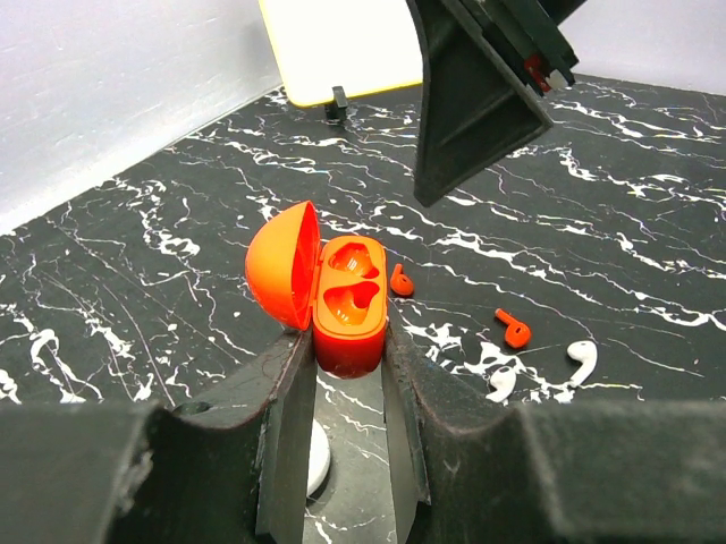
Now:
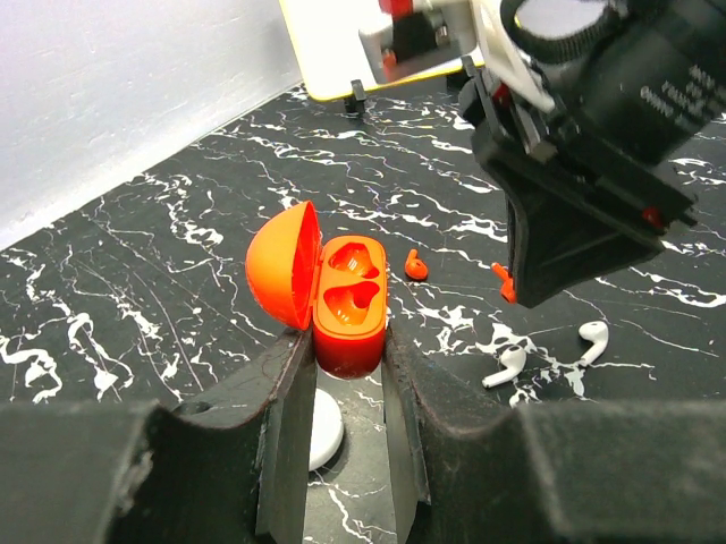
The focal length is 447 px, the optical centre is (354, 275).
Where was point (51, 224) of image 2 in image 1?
[13, 231]
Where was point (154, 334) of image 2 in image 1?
[126, 353]
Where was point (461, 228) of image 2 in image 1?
[446, 242]
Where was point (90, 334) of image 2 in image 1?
[55, 353]
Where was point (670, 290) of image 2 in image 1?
[655, 308]
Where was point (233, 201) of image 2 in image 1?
[210, 209]
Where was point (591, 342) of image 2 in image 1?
[580, 362]
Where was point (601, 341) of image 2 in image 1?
[590, 361]
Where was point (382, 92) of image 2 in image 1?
[364, 99]
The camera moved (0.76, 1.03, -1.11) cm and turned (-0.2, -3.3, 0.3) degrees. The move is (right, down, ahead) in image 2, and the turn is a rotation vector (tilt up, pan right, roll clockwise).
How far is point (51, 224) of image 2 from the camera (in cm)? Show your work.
In image 1: (13, 231)
Lens distortion: small
Corrected for the turn = (13, 231) rotated by (0.2, 3.3, -0.3) degrees = (52, 233)
Shift in y = 233 − 224 = 9 px, too small to triangulate
Estimated depth ≈ 47.5 cm
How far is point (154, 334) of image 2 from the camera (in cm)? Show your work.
In image 1: (126, 353)
Lens distortion: small
Corrected for the turn = (126, 353) rotated by (0.2, 3.3, -0.3) degrees = (158, 350)
Shift in y = 350 − 334 = 16 px
Pixels from centre = 350 − 275 = 75 px
Depth = (focal length × move down − pixels from centre × move ahead) / shift = (447 × 1.03 − 75 × (-1.11)) / 16 = (460.41 − (-83.25)) / 16 = 543.66 / 16 = 34.0 cm
